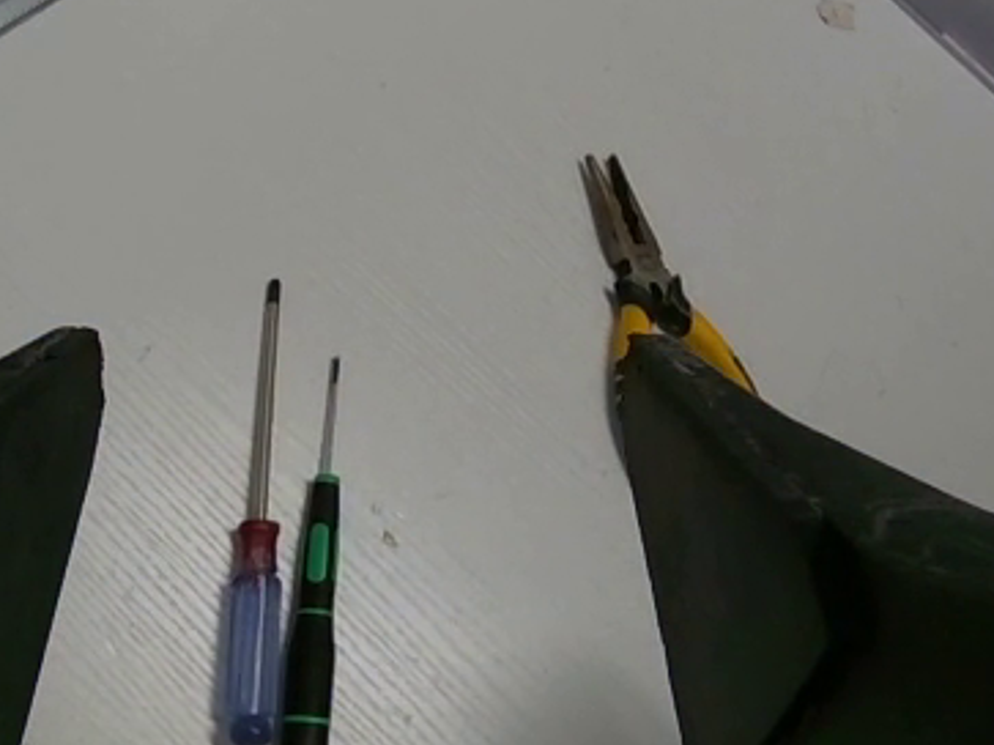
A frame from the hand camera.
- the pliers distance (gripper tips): 36 cm
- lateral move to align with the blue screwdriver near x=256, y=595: left by 4 cm
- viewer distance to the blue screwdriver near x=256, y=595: 37 cm
